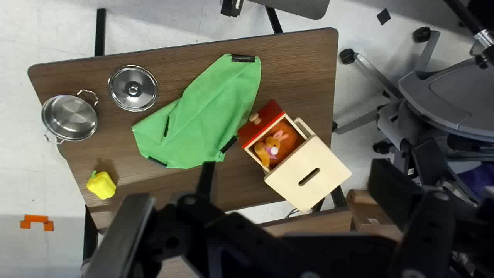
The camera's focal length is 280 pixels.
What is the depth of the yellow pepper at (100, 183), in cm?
61.8
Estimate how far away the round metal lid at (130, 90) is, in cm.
60.4
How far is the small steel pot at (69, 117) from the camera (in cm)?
57.2
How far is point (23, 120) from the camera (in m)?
1.247
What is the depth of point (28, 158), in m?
1.326
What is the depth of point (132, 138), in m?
0.637
